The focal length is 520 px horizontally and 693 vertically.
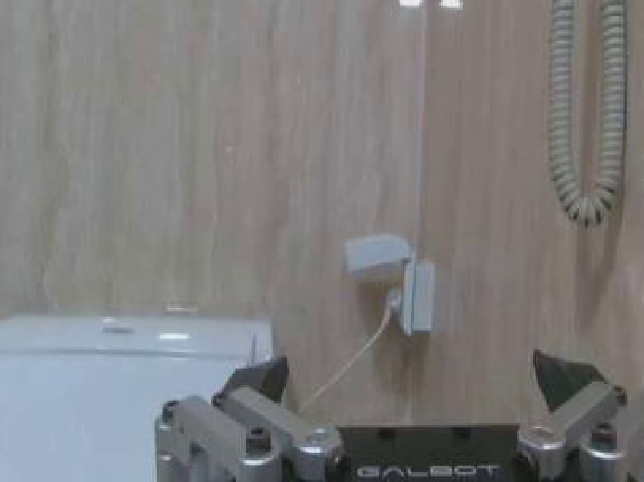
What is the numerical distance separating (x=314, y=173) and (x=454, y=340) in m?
0.309

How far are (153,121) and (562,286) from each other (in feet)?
2.165

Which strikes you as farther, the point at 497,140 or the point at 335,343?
the point at 335,343

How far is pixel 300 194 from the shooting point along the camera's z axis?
83.7 cm

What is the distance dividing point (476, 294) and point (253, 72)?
464 millimetres

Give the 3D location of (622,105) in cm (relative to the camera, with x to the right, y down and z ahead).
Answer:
(19.2, -6.5, 30.1)

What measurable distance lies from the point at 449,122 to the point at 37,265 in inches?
24.74

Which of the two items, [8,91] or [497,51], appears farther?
[8,91]

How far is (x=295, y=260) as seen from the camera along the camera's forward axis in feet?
2.726

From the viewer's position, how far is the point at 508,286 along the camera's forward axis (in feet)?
1.627

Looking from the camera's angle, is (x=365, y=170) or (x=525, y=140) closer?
(x=525, y=140)

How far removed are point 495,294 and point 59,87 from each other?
692 millimetres

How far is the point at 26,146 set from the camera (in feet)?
2.706

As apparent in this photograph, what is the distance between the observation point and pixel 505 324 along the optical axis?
500 millimetres

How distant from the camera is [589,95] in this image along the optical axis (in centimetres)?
34.2

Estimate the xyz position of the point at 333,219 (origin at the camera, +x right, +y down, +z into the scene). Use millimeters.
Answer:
(22, -27, 837)

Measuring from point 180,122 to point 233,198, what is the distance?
0.123 meters

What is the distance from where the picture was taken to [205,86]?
2.757ft

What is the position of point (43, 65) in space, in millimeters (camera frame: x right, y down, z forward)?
(-420, -202, 832)

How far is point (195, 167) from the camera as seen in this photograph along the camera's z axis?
83.3 cm

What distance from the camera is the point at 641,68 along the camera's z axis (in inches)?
11.14
